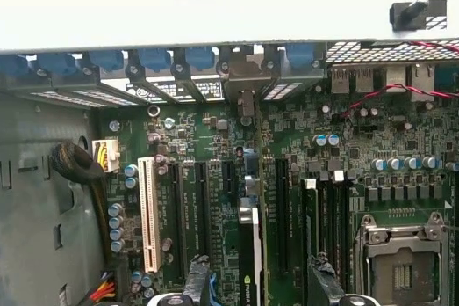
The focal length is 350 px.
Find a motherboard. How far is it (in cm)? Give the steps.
Pixel: (334, 176)
Edges: (112, 238), (457, 200)
Size in the image = √((457 - 112)² + (238 - 200)²) = 347 px
Actual size ≈ 27.2 cm
Depth = focal length × actual size / size in the image = 350 × 27.2 / 347 = 27.4 cm
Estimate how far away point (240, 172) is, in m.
0.268
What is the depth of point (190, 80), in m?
0.158
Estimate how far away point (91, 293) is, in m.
0.228
